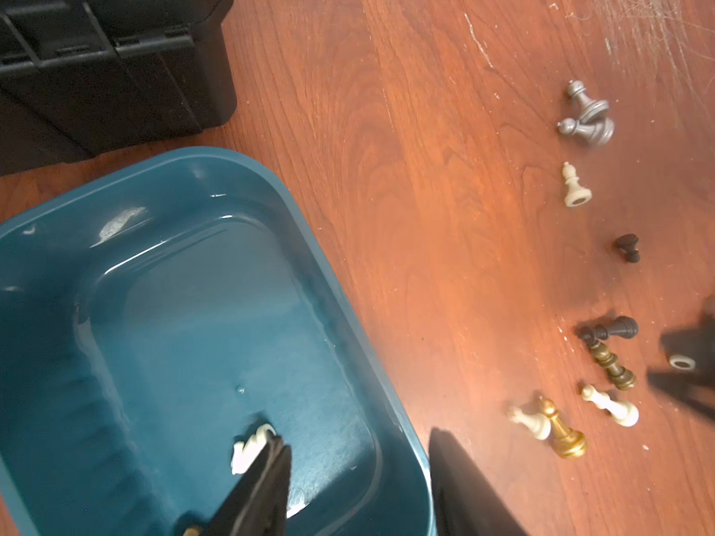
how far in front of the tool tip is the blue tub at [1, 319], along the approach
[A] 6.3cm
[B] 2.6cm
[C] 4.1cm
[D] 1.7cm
A
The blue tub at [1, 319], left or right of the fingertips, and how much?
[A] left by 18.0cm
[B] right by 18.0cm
A
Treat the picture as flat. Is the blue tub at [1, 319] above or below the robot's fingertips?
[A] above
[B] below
A
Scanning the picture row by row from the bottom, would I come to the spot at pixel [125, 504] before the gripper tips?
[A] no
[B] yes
B
